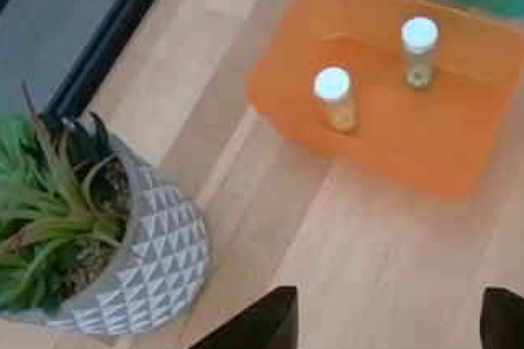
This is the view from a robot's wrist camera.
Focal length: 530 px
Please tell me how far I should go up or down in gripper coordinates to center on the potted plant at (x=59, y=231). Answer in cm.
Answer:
down: 4.6 cm
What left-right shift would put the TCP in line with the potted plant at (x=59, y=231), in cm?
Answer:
left: 16.5 cm
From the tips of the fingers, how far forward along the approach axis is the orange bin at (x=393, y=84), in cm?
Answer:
around 37.7 cm
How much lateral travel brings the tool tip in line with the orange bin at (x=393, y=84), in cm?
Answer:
right: 3.5 cm
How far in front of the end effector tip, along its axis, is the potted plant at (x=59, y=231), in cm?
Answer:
around 17.6 cm
